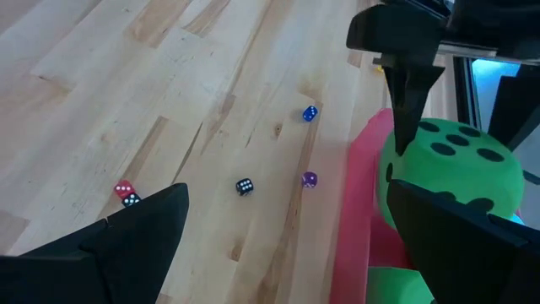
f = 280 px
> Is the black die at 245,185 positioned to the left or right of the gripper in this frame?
Left
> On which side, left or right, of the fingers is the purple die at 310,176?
Right
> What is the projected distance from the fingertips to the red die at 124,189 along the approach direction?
4.8 inches
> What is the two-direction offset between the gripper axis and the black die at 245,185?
Left by 1.3 inches, down by 2.9 inches
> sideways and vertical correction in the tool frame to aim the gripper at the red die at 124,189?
Left by 5.5 inches, down by 2.5 inches
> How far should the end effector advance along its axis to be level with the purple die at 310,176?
7.1 inches
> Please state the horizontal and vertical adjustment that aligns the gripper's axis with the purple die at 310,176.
Right by 1.4 inches, down by 3.0 inches
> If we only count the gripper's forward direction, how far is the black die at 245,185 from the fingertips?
6.0 inches
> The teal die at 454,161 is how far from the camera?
7.4 inches
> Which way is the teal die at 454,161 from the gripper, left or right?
Right
